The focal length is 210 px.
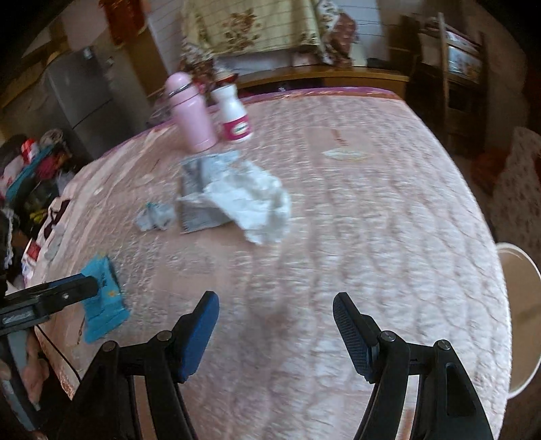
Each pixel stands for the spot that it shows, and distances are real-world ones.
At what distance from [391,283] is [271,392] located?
0.12 m

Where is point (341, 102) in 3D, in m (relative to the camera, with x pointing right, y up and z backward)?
(0.157, 0.315, -0.391)

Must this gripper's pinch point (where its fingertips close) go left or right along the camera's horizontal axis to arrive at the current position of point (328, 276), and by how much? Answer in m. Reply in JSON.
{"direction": "right", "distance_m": 0.043}

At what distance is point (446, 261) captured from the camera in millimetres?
140

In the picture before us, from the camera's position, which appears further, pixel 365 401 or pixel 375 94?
pixel 375 94

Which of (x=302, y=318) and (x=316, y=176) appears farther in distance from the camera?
(x=316, y=176)

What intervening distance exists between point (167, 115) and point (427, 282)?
5.349 feet

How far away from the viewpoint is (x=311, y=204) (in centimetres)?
21.4

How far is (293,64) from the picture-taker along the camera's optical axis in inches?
43.21

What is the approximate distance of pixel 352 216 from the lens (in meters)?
0.19

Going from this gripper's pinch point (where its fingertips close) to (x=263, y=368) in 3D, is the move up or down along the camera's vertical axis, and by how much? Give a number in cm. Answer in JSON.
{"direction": "down", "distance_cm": 5.8}

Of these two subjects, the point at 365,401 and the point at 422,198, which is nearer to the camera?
the point at 365,401

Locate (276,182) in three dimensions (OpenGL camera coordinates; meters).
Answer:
(0.003, 0.059, -0.215)

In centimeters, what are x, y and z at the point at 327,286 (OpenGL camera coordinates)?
(4.2, -3.8, -15.8)

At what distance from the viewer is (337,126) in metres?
0.32

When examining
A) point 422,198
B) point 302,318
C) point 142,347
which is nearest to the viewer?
point 142,347

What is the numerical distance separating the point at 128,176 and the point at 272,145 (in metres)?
0.37

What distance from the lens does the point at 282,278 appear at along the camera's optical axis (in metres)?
0.17

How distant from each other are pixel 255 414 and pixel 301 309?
90mm

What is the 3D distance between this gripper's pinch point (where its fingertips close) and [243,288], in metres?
0.05

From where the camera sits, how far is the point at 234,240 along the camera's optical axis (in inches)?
8.17

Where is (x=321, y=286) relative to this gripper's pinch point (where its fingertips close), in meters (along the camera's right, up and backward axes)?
(0.037, -0.002, -0.030)

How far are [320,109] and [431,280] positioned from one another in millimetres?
399

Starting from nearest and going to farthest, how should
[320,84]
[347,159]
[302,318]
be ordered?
[302,318]
[347,159]
[320,84]

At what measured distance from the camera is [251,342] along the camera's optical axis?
0.472 feet

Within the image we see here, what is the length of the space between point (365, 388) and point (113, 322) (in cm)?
25.1

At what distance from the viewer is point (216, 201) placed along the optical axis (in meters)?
0.18
